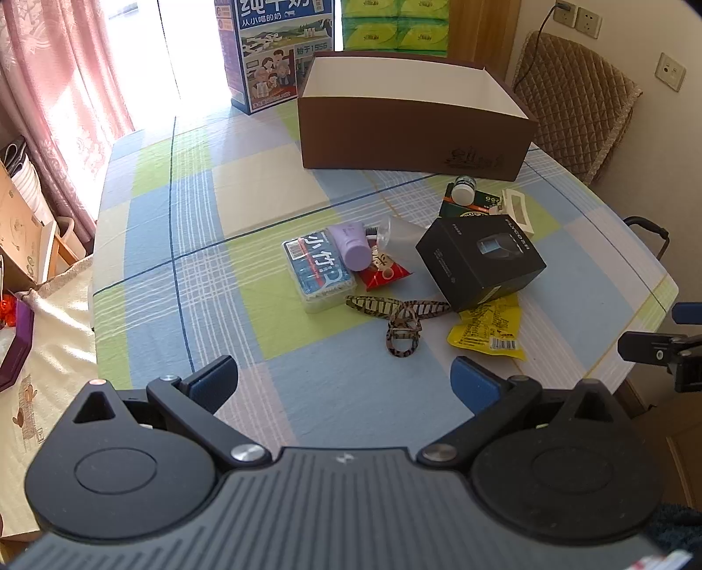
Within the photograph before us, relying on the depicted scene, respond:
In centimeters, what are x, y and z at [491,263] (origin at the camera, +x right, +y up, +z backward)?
(13.4, 1.4, -27.8)

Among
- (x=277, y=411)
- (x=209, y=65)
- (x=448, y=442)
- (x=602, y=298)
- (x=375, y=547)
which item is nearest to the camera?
(x=375, y=547)

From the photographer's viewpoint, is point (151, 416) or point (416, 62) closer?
point (151, 416)

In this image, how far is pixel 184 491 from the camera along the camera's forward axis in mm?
45

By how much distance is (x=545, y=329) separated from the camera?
31.1 cm

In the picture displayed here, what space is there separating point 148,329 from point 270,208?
22.4 cm

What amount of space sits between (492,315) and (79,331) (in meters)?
0.85

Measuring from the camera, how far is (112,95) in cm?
102.4

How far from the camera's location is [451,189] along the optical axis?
45.0cm

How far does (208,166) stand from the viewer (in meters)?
0.49

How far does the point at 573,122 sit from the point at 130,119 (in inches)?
69.82

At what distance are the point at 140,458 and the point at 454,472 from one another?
0.211 ft

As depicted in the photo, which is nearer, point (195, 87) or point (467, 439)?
point (467, 439)

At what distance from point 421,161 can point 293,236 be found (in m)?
0.22

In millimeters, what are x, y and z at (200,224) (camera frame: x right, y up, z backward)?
(-195, 74, -409)

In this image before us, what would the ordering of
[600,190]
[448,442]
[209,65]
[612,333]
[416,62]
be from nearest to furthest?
[448,442] → [612,333] → [416,62] → [600,190] → [209,65]

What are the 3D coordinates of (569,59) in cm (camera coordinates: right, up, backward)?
(68.5, 66.8, -64.0)

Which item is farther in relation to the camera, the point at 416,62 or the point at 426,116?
the point at 416,62

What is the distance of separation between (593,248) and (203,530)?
53.2cm

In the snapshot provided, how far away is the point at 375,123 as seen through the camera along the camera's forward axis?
40.5cm

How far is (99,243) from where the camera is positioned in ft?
1.28

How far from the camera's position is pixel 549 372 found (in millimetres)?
281

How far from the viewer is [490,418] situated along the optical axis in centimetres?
7.1
